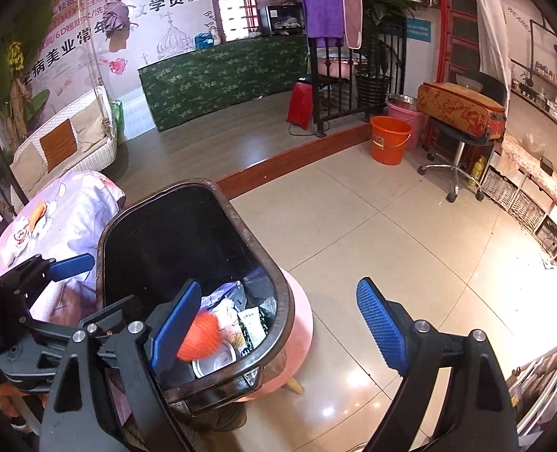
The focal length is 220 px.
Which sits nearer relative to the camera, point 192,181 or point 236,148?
point 192,181

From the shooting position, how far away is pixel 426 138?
1.384 metres

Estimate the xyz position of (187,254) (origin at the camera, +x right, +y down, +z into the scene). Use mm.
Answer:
(-172, 54, 400)

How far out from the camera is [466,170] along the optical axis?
1122 mm

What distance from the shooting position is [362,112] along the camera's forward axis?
1.444 m

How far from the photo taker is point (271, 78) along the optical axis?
2.125 metres

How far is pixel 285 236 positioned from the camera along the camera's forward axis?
1.020 m

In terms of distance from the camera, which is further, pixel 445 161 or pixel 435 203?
pixel 445 161

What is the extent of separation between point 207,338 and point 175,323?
238 millimetres

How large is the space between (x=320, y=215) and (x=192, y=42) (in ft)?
7.970

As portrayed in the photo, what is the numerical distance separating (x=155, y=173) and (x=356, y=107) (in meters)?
1.533

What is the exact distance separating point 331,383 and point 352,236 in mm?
631

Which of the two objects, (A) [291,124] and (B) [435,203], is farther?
(A) [291,124]

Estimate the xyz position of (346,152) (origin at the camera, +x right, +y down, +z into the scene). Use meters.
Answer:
(0.476, -0.515, 1.465)

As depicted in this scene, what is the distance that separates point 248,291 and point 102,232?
328mm

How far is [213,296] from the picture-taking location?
1.423 feet

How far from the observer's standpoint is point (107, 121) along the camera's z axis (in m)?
1.012

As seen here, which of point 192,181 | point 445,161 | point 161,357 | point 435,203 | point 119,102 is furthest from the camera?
point 119,102

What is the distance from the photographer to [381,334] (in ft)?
0.263

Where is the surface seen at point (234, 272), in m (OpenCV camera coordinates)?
(-0.094, 0.099, 0.467)

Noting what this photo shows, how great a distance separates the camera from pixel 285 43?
191.0 centimetres

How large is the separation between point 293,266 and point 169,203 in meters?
0.657

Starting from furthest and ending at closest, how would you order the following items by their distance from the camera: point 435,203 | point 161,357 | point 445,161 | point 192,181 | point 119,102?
point 119,102
point 445,161
point 435,203
point 192,181
point 161,357
